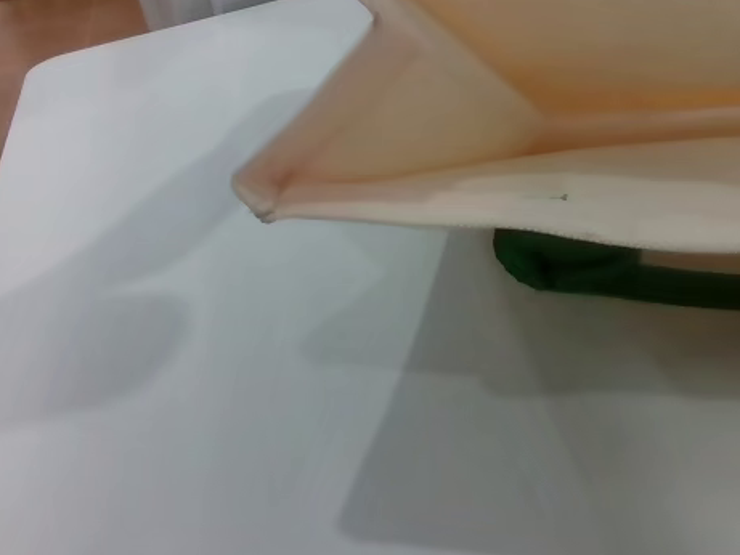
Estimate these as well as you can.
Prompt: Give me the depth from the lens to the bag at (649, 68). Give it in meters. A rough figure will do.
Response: 0.37 meters from the camera.

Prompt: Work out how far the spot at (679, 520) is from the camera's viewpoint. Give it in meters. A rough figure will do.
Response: It's about 0.29 meters away.

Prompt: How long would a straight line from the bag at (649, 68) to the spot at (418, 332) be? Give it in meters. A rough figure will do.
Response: Straight line: 0.14 meters.

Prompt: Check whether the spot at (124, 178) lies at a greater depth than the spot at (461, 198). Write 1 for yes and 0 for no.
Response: 1

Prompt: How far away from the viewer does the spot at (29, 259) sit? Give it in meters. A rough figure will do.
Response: It's about 0.50 meters away.

